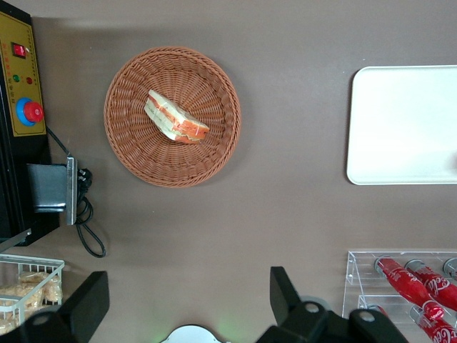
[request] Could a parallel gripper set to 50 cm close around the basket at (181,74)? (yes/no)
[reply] Yes
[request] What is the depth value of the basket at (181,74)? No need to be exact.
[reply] Approximately 60 cm
